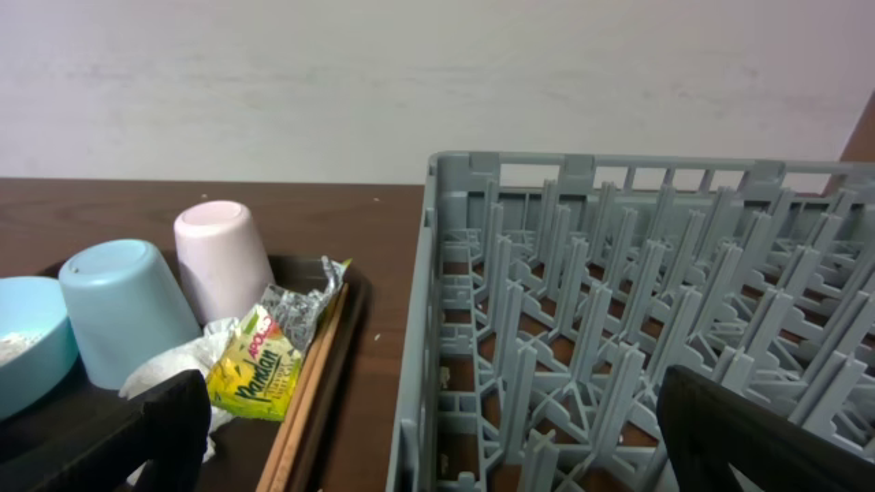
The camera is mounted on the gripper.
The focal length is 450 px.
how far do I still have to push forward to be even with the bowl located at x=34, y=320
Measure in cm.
20.7 centimeters.
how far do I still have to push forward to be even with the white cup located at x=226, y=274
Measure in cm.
22.3 centimeters.
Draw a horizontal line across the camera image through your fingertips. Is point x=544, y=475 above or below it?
Below.
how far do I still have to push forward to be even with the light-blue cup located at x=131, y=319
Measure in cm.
16.3 centimeters.
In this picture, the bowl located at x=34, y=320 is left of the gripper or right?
Left.
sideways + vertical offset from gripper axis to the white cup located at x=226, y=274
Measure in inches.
Left: 6.2 inches, down: 3.5 inches.
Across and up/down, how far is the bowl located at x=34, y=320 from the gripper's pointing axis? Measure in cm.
Left: 30.6 centimeters, down: 12.1 centimeters.
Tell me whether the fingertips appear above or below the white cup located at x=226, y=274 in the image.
Below.
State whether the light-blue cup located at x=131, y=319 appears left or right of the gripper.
Left.
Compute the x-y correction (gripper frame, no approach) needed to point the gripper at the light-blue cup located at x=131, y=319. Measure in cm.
Left: 19.4 centimeters, down: 9.0 centimeters.
